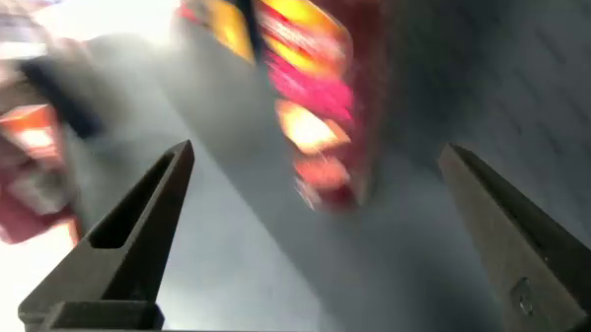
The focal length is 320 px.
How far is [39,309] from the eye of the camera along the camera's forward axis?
0.063 m

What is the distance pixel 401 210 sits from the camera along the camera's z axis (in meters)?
0.301

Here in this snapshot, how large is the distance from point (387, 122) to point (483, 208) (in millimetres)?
241

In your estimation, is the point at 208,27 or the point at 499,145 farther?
the point at 208,27

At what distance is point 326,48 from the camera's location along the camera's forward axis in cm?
17.4

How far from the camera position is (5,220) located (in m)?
0.238

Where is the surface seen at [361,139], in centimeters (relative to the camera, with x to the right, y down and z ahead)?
(4.6, -1.9, 22.7)

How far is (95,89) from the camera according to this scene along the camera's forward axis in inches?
19.72

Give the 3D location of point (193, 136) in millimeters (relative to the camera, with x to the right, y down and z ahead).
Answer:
(-128, -37, 403)

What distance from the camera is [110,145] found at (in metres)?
0.409

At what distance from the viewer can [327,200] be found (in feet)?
0.952

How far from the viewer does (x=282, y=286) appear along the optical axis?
0.268 metres

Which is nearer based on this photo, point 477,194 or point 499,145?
point 477,194

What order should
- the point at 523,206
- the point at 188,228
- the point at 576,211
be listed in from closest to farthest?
the point at 523,206 → the point at 576,211 → the point at 188,228

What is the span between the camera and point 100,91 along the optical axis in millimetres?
495

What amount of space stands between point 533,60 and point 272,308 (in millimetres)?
251

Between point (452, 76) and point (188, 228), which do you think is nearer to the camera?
point (452, 76)

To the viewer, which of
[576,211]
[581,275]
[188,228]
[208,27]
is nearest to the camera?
[581,275]

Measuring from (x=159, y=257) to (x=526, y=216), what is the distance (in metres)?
0.103

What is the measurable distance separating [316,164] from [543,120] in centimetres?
15.7

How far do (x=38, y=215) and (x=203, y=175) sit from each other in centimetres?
14.8

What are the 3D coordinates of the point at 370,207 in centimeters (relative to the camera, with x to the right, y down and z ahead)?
(7.1, 4.0, 30.7)

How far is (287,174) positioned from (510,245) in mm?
269
